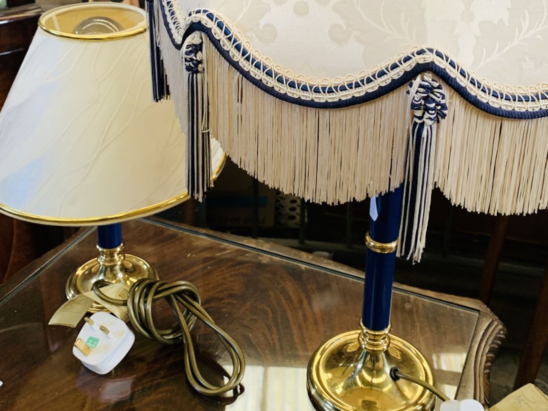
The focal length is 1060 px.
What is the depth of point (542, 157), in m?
0.720
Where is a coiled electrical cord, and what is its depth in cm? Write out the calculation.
Location: (180, 327)
Endpoints: (94, 287), (240, 383)
Apparent span = sqrt((240 - 94)**2 + (383 - 287)**2) = 175 px
Real span ~ 17.0 cm
Depth = focal length * real span / apparent span = 1060 * 17.0 / 175 = 103.0 cm
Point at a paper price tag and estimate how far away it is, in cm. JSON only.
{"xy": [519, 409], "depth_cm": 95.1}
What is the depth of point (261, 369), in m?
1.033
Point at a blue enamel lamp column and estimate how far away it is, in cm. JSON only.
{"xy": [373, 349], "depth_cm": 97.4}
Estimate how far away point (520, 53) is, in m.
0.704
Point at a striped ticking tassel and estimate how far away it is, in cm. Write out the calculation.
Location: (421, 163)
Endpoints: (411, 259), (428, 74)
Apparent span = sqrt((428 - 411)**2 + (259 - 74)**2) = 186 px
Real span ~ 12.1 cm
Depth = focal length * real span / apparent span = 1060 * 12.1 / 186 = 69.0 cm
